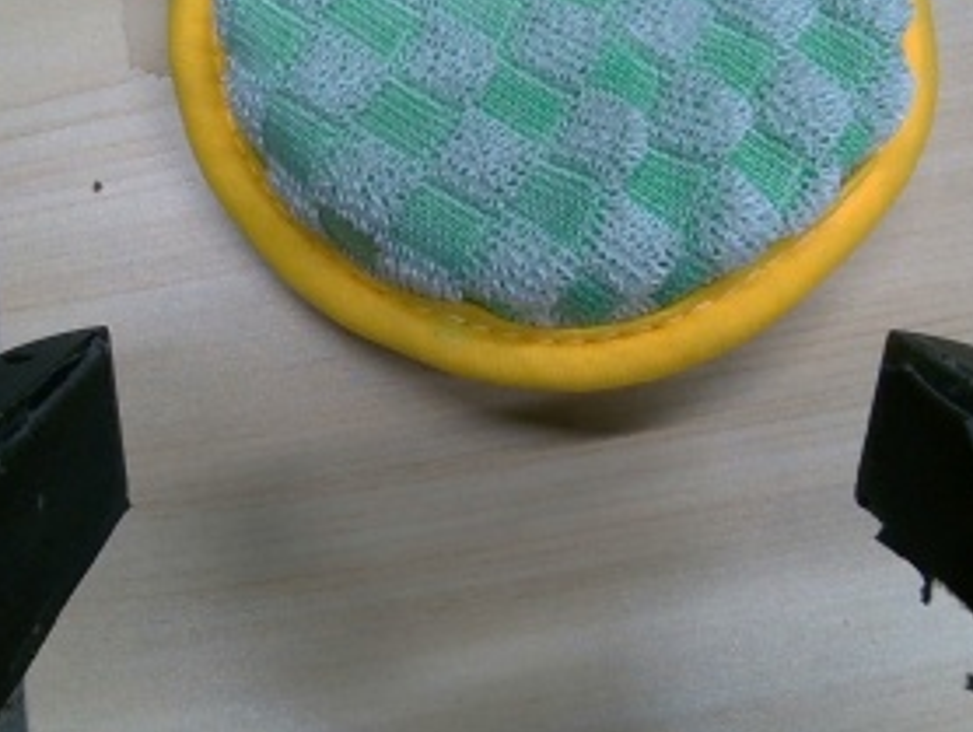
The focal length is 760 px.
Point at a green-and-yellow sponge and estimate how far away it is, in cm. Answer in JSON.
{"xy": [565, 106], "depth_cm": 10.5}
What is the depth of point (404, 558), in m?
0.12
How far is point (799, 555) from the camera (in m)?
0.12
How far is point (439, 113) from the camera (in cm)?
10.4
